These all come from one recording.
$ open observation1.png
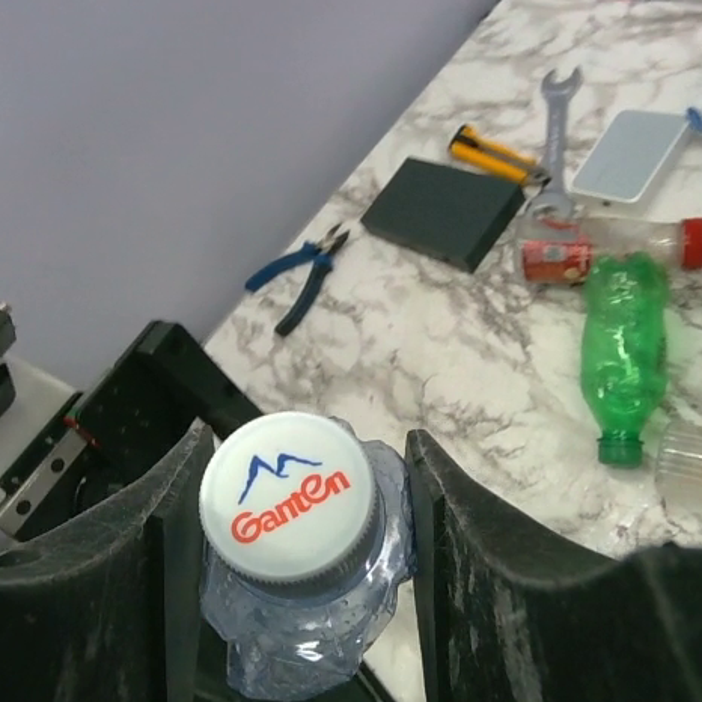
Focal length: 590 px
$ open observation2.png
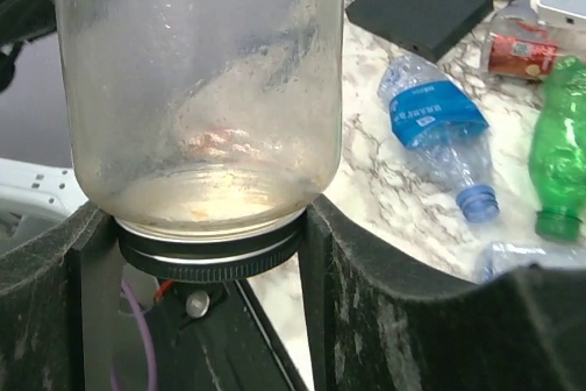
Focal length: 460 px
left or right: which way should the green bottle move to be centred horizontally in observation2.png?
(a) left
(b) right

a

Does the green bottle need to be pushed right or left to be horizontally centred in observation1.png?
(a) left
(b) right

a

